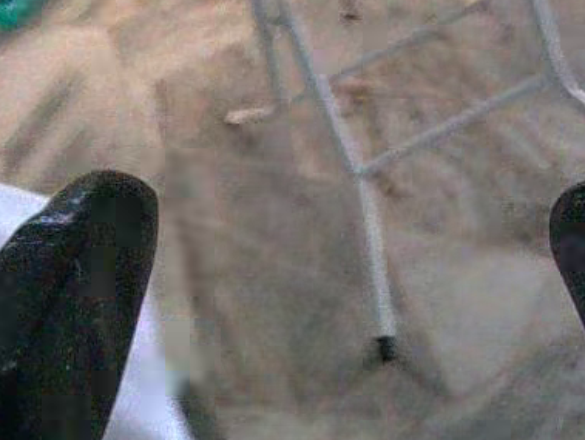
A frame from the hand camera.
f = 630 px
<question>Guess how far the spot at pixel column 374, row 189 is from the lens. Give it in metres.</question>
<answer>1.022 m</answer>
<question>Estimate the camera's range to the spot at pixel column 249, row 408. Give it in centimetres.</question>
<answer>86.8 cm</answer>
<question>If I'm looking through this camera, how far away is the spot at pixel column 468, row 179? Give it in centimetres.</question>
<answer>97.6 cm</answer>
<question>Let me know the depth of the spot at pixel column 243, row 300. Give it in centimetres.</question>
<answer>96.4 cm</answer>
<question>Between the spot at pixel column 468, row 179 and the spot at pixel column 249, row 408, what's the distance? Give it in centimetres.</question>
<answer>47.4 cm</answer>
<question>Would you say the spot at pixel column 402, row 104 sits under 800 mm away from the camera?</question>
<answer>no</answer>
